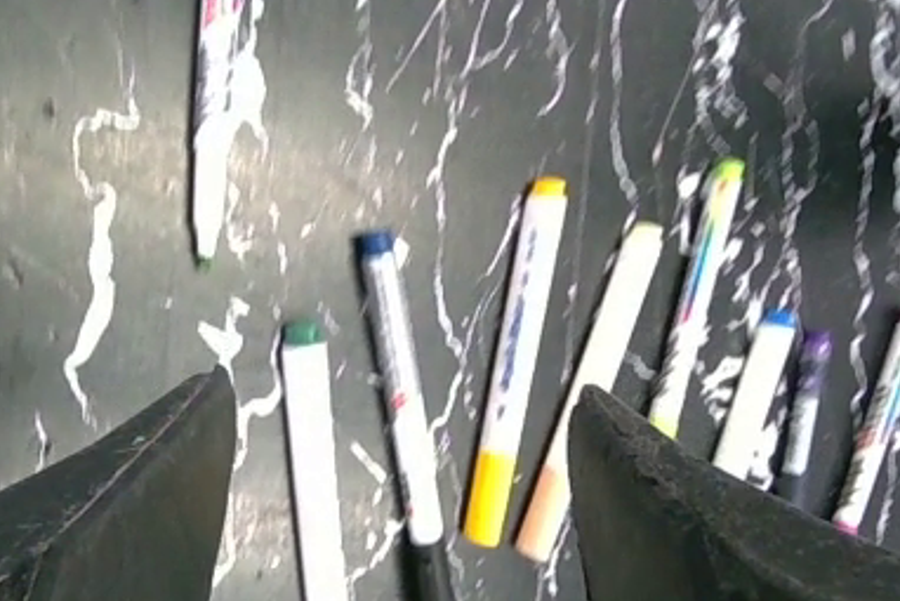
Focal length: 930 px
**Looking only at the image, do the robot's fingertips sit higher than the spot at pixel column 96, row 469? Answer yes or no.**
yes

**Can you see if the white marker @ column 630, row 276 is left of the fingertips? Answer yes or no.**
no

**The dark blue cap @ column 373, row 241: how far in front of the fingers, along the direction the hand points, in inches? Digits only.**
4.3

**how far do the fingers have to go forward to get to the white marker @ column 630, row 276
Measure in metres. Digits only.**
0.131

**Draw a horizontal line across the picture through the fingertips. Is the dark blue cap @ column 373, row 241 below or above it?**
above

